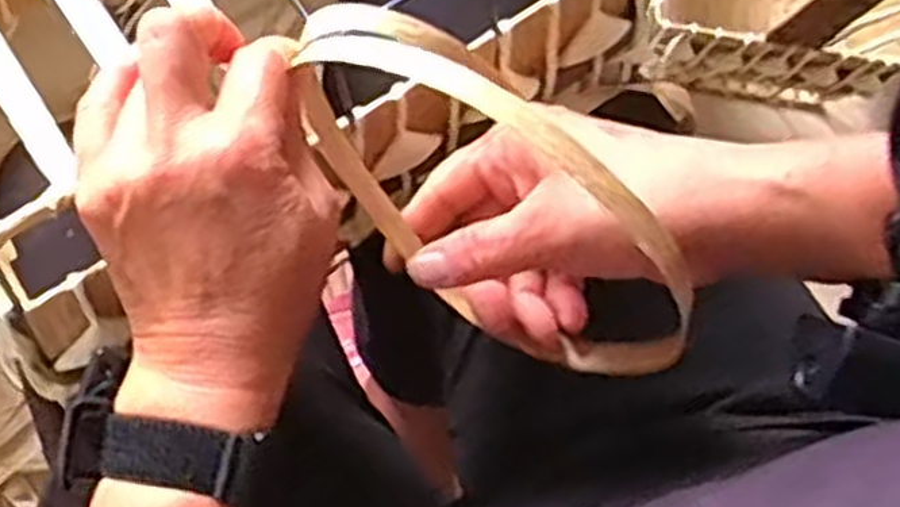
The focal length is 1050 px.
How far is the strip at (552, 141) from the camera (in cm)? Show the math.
Endpoints: (297, 50), (687, 345)
Actual span ≈ 17.8 cm
Apparent span = sqrt((687 - 297)^2 + (345 - 50)^2) = 489 px
Distance from the camera = focal length * actual span / apparent span = 1050 * 17.8 / 489 = 38.2 cm
